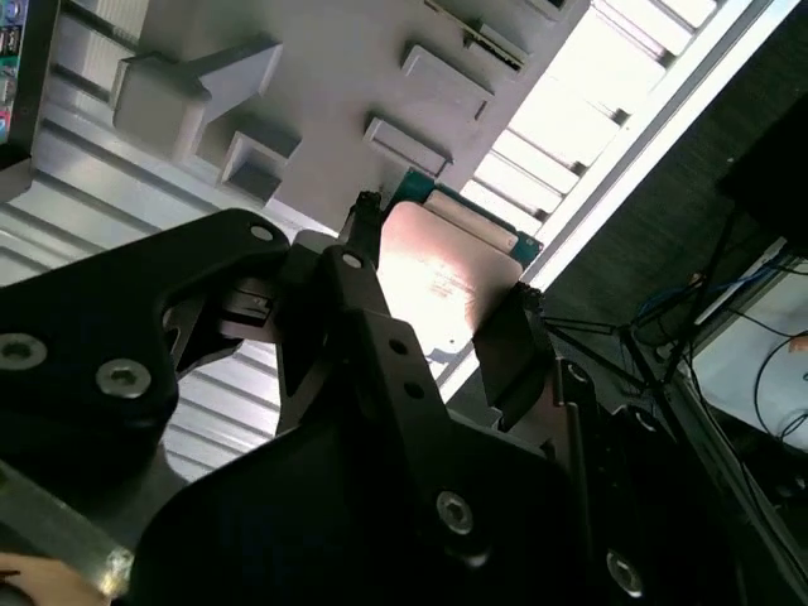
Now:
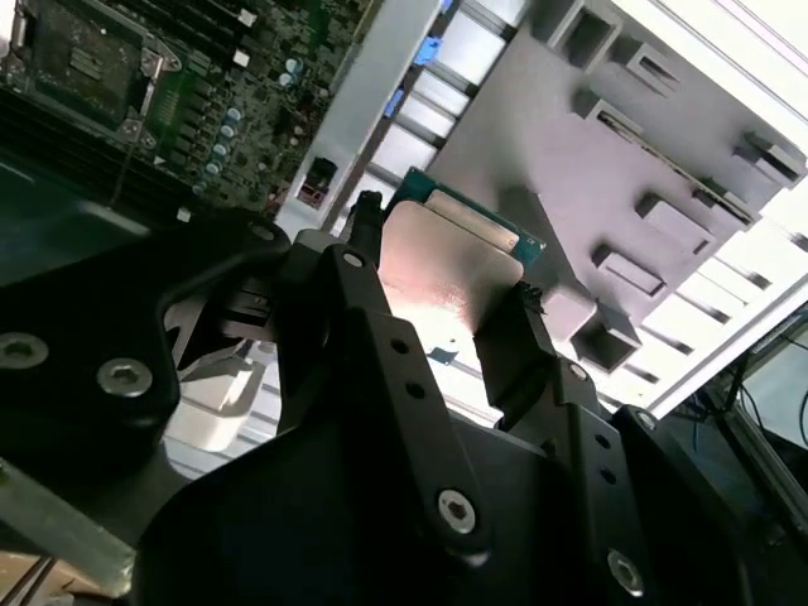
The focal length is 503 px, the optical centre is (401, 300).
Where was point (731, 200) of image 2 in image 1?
[493, 39]
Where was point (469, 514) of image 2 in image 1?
on the gripper
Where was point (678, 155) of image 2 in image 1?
out of view
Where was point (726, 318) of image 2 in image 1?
[545, 216]
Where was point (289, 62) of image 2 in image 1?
out of view
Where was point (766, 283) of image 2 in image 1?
[582, 168]
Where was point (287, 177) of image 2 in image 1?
out of view
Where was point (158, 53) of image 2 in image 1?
out of view
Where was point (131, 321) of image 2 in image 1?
on the gripper
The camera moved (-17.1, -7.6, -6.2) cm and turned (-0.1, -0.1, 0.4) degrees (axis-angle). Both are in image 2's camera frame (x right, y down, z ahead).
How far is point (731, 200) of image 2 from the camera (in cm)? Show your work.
Same point in image 1: (493, 39)
Lens distortion: small
With the camera's turn undone = (493, 39) rotated by (0.1, 0.1, -0.4) degrees = (492, 37)
Shift in x = 492 - 731 = -239 px
Pixels from centre = 492 - 401 = 91 px
Depth = (focal length · move right - pixels from centre · move ahead) / shift = (503 · (-17.1) - 91 · (-6.2)) / (-239) = (-8601.3 - (-564.2)) / (-239) = -8037.1 / (-239) = 33.6 cm
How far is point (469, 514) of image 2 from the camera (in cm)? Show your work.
Same point in image 1: it moves with the camera, so can't triangulate
Depth by eye ≈ 6.2 cm
